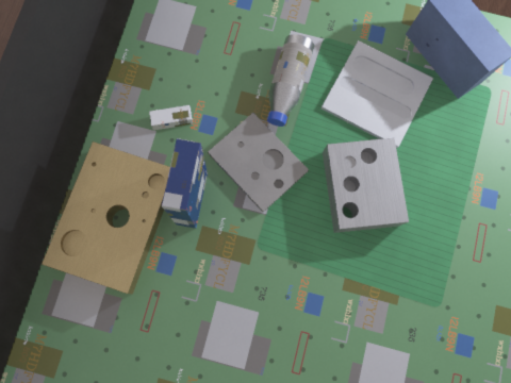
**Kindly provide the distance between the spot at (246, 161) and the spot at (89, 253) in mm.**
278 millimeters.

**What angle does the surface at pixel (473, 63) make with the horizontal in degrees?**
89°.

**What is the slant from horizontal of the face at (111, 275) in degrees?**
0°.

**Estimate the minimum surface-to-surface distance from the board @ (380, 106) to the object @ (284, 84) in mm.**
42 millimeters.

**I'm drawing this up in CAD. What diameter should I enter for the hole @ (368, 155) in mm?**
26 millimeters.

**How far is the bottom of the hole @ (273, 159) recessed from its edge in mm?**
8 millimeters.

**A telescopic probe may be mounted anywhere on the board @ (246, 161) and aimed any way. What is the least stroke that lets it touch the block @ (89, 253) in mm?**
60 millimeters.

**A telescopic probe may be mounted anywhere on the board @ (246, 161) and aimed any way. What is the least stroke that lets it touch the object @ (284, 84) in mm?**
7 millimeters.

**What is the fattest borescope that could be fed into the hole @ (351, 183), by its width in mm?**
25 millimeters.

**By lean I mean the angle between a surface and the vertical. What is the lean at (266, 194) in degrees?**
90°.

